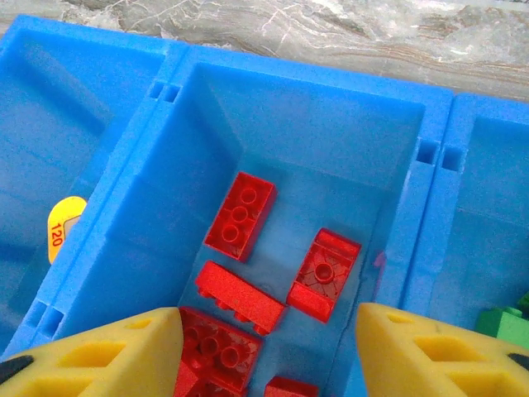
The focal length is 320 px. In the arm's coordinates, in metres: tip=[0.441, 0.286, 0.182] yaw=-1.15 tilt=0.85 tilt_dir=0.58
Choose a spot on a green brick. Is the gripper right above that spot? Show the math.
Green brick: at (504, 326)
Where the gripper would land: (309, 328)
Error right in the image: about 0.117 m
Error up in the image: about -0.002 m
Image right, in the arm's axes = (cos(yaw), sin(yaw)) = (cos(-1.15), sin(-1.15)) = (0.408, -0.913)
Image up, in the arm's axes = (-sin(yaw), cos(yaw)) = (0.913, 0.408)
Move = error right * image right + error up * image up = 0.117 * (0.408, -0.913) + (-0.002) * (0.913, 0.408) = (0.046, -0.108) m
Target = tip + move = (0.441, 0.286) + (0.046, -0.108) = (0.487, 0.178) m
Distance to move = sqrt(0.046^2 + (-0.108)^2) = 0.117 m
Lined up (within 0.02 m)? 0.117 >= 0.02, so no
